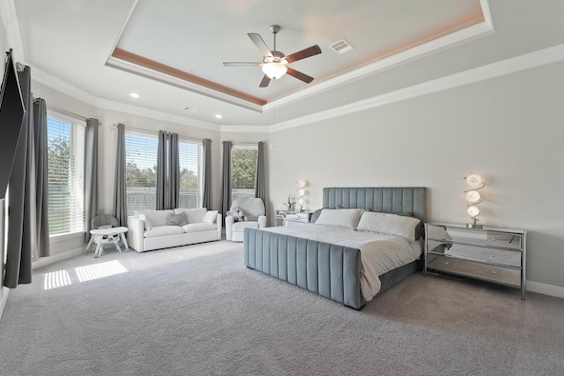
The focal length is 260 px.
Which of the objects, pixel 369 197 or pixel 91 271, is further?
pixel 369 197

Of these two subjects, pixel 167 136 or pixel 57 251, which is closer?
pixel 57 251

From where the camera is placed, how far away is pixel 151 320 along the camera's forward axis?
8.28 feet

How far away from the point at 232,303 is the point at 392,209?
123 inches

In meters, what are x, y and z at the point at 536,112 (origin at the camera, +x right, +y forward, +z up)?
(3.27, 3.27, 0.96)

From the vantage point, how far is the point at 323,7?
2.75 m

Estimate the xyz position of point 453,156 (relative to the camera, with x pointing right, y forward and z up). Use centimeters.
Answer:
(267, 399, 49)

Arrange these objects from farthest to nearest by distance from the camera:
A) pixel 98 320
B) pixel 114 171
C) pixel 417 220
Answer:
pixel 114 171
pixel 417 220
pixel 98 320

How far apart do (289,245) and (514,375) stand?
232 cm

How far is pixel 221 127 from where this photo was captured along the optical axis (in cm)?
722

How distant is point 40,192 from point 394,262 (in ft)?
17.3

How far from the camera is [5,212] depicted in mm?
2980

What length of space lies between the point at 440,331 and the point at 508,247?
1.68 m

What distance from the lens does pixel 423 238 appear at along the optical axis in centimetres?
399

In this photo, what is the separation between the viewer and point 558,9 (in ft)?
8.14

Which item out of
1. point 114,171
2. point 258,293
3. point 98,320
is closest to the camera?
point 98,320

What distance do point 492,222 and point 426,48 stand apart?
8.34 feet

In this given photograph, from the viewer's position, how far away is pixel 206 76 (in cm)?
458

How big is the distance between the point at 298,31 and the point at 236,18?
2.46ft

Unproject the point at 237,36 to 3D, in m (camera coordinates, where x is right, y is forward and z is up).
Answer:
(-0.56, 3.32, 1.92)

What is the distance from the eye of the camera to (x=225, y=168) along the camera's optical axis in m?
7.08

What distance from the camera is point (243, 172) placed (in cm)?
731

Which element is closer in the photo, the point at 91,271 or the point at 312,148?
the point at 91,271
